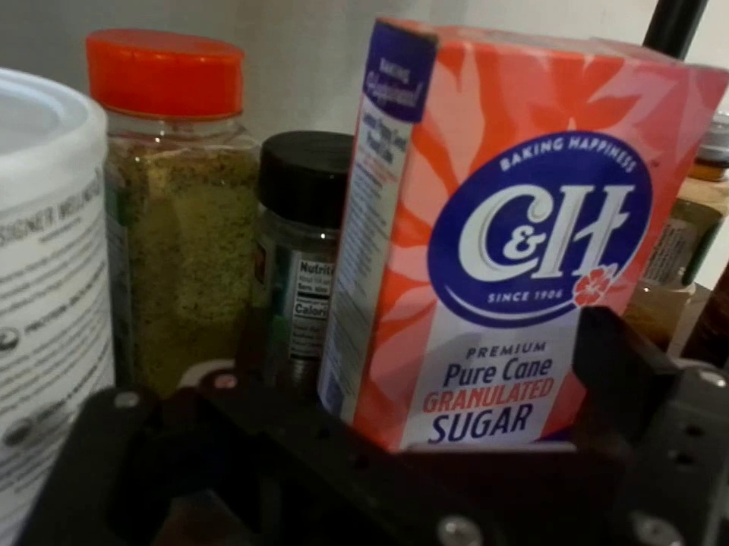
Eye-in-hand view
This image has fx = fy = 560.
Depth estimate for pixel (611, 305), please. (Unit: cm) 19.5 centimetres
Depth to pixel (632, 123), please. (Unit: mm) 157 millimetres
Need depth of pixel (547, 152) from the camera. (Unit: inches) 5.9 inches
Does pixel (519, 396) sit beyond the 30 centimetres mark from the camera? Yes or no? No
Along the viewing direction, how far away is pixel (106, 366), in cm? 13.9 centimetres
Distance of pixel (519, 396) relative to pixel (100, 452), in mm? 148 millimetres
